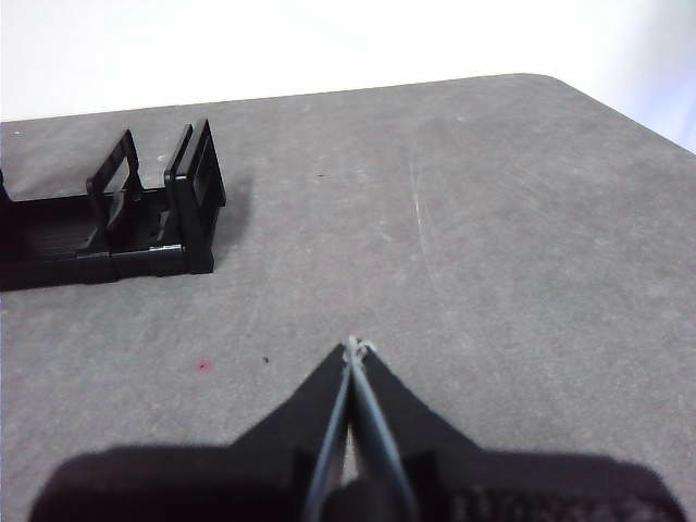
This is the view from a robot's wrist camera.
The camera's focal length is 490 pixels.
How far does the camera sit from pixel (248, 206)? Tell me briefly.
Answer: It's about 17.5 inches away.
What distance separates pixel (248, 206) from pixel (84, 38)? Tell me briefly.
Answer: About 15.6 inches apart.
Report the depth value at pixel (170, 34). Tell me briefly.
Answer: 25.5 inches, roughly.
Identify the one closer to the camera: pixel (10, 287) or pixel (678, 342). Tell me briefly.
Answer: I'd say pixel (678, 342).
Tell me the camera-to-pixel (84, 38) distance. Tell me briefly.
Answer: Close to 25.0 inches.
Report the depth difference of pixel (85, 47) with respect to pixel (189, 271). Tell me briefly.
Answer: By about 11.1 inches.
